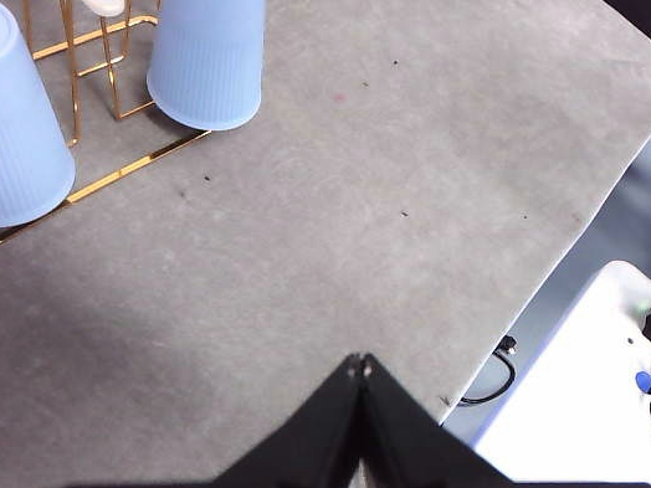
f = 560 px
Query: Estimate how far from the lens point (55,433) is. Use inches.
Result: Around 13.2 in.
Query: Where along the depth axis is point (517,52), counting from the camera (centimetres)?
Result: I'd say 64.4 cm.
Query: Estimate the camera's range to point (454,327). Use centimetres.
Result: 43.6 cm, roughly.
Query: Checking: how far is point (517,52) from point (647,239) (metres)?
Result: That's roughly 1.661 m.
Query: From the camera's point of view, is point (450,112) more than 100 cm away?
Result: no
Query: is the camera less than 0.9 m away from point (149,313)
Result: yes
